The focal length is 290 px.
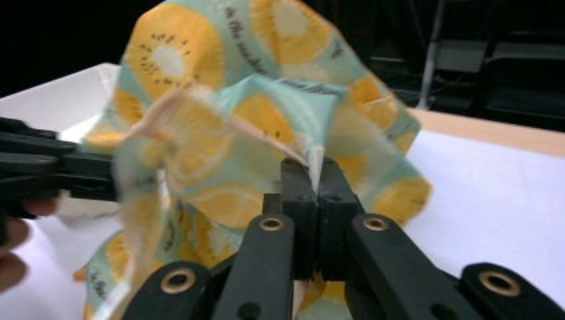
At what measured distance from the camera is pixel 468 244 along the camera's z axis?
0.779 feet

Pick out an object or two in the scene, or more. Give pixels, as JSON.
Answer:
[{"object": "cloth", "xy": [267, 100]}]

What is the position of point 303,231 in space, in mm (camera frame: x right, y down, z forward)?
(6, 20, 81)

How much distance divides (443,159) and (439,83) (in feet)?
5.340

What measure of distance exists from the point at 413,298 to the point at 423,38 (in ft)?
6.385

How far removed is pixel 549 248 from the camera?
22.8 cm

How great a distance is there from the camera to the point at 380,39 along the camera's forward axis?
6.489 feet

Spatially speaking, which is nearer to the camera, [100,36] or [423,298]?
[423,298]

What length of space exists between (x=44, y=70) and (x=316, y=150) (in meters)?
1.310

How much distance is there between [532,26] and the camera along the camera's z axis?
750 mm

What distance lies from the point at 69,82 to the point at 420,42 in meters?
1.790

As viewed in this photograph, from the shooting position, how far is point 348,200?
0.258 ft

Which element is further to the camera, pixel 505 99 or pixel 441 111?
pixel 441 111

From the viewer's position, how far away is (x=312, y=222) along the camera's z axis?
8.1 cm

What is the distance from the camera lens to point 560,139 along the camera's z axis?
351 mm

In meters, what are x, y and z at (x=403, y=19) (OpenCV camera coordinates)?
(0.733, -0.852, 1.729)

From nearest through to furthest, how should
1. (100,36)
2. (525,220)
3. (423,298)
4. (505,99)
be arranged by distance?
(423,298)
(525,220)
(505,99)
(100,36)

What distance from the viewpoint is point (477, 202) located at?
0.271 metres
